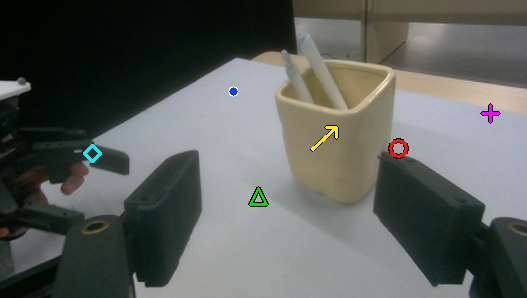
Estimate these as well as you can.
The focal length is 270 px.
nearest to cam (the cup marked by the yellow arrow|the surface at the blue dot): The cup marked by the yellow arrow.
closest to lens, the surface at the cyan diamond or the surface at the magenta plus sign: The surface at the cyan diamond.
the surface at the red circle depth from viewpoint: 30.9 centimeters.
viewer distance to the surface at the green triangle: 29.8 centimeters.
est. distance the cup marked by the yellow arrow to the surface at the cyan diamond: 23.3 centimeters.
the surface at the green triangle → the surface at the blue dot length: 27.0 centimeters.
